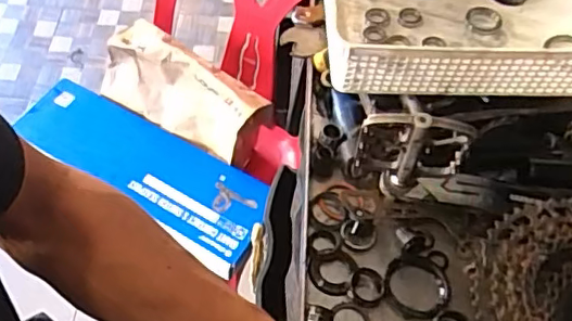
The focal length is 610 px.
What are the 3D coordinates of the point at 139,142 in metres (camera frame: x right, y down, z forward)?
(-0.281, -0.034, 1.142)

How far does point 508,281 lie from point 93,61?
1.507 meters

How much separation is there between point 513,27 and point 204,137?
0.555 metres

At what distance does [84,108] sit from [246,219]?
1.364 feet

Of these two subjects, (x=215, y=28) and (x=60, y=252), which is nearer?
(x=60, y=252)

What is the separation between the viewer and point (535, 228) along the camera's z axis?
0.631m

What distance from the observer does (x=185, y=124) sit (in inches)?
44.13

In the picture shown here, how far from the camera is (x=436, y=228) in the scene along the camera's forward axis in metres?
0.650

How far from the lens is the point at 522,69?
65.7 cm

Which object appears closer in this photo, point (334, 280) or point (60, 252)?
point (60, 252)

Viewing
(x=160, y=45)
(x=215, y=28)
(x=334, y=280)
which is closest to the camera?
(x=334, y=280)

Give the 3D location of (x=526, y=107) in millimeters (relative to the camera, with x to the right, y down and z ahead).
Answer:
(249, -57, 695)

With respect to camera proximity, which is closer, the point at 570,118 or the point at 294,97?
the point at 570,118

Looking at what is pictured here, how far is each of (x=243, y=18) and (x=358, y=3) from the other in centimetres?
41.5

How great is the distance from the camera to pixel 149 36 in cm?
108.7

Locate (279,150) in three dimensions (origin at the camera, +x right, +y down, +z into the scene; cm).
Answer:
(-1.7, -2.1, 119.9)

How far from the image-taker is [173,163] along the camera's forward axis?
1.112 m

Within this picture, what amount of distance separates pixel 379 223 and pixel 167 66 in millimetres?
574

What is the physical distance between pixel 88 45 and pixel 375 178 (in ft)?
4.669

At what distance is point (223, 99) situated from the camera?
104.9 cm

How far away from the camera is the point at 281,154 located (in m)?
1.198

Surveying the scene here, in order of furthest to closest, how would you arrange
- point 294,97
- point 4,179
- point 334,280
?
point 294,97 > point 334,280 > point 4,179

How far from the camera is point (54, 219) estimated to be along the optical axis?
0.397m
